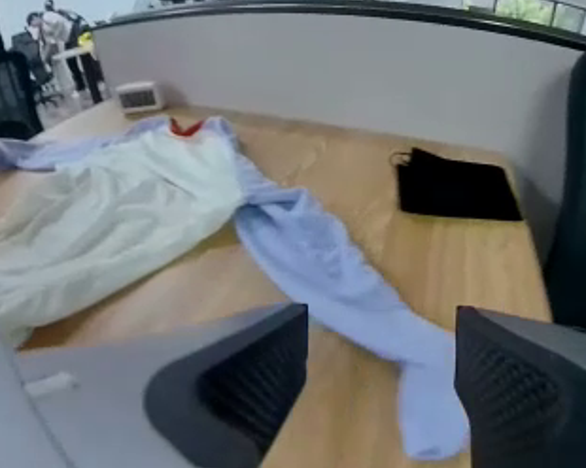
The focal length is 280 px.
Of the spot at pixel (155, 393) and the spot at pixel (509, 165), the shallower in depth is the spot at pixel (155, 393).
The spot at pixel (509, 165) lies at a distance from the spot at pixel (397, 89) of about 276mm.
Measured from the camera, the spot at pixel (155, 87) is 721mm away.
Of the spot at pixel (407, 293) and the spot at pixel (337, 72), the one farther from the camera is the spot at pixel (337, 72).
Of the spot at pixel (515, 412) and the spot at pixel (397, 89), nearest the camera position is the spot at pixel (515, 412).
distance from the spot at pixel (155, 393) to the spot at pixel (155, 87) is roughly 859mm
